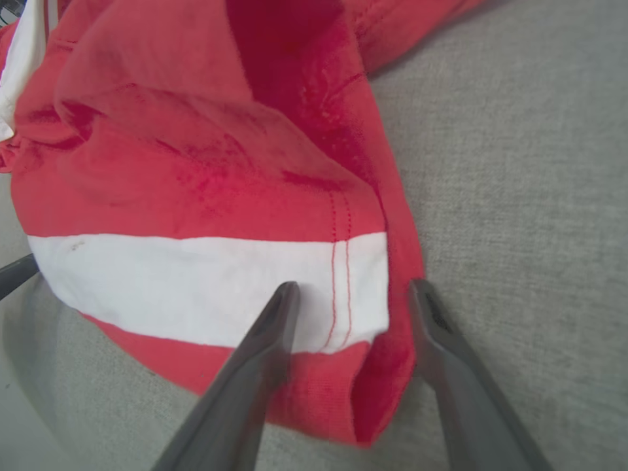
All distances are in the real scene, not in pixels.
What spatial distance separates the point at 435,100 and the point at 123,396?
176mm

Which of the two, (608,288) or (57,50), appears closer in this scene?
(608,288)

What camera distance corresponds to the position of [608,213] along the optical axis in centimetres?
6.5

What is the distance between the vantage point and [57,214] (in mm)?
187

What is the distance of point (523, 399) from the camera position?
0.06 meters

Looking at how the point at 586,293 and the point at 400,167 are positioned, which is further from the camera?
the point at 400,167

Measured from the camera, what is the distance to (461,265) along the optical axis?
7.9 cm

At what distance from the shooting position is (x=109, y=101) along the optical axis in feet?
0.45

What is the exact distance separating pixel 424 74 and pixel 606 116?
0.05 metres

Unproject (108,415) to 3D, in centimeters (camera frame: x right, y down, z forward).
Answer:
(-9.7, 8.5, 15.4)

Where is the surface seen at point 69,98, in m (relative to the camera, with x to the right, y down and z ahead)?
(-0.106, -0.059, 0.153)

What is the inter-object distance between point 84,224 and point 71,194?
0.03 metres

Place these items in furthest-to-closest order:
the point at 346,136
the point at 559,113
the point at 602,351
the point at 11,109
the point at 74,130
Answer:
1. the point at 11,109
2. the point at 74,130
3. the point at 346,136
4. the point at 559,113
5. the point at 602,351

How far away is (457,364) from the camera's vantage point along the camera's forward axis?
0.209 ft

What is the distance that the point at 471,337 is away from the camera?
0.238ft

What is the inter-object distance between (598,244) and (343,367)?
0.07 meters

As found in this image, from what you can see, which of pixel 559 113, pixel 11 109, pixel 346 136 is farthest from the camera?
pixel 11 109

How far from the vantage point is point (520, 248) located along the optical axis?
7.2 cm

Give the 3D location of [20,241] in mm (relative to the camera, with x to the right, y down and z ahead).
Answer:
(-261, 6, 308)

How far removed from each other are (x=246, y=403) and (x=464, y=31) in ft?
0.41

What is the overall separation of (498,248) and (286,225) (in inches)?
2.61

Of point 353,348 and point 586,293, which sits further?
point 353,348

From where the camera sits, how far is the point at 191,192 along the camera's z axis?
5.42 inches
